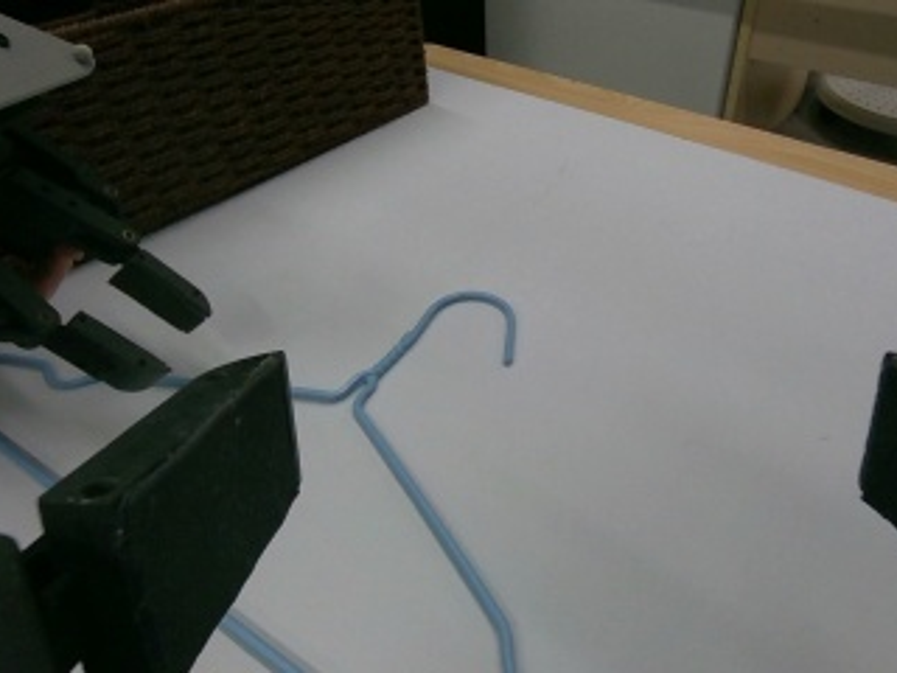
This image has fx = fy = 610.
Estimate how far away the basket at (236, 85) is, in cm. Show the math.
True span ≈ 23.8 cm
Edges: (43, 116), (396, 116)
Apparent span = 396 - 43 = 353 px
Distance from the camera = focal length × true span / apparent span = 610 × 23.8 / 353 = 41.1 cm
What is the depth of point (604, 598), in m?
0.211
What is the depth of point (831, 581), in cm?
21.4
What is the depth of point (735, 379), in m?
0.285
